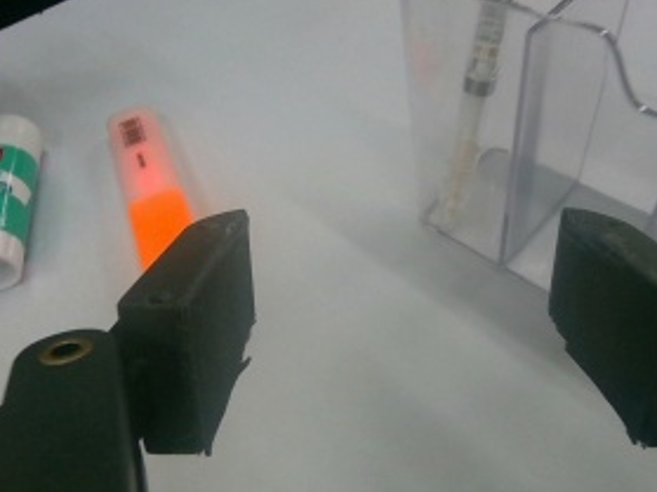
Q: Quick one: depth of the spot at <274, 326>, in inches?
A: 7.6 inches
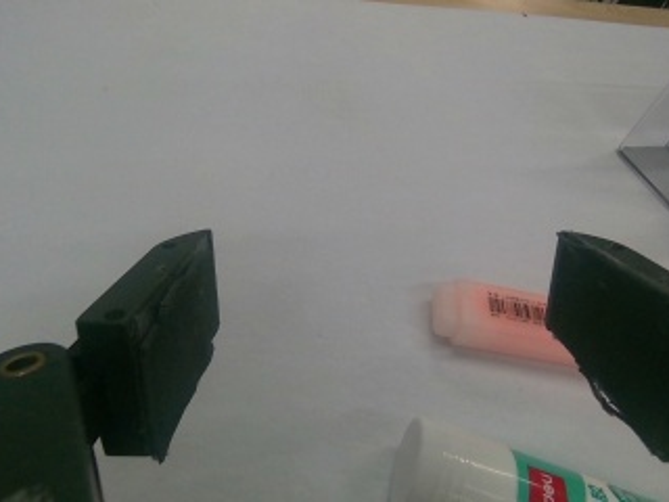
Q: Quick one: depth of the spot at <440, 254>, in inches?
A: 7.7 inches
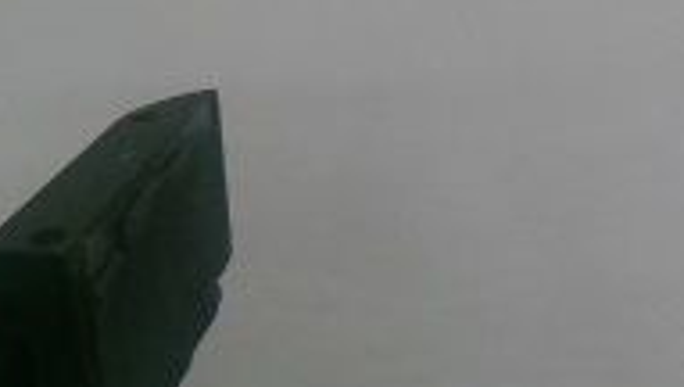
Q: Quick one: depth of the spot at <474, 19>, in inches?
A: 7.8 inches
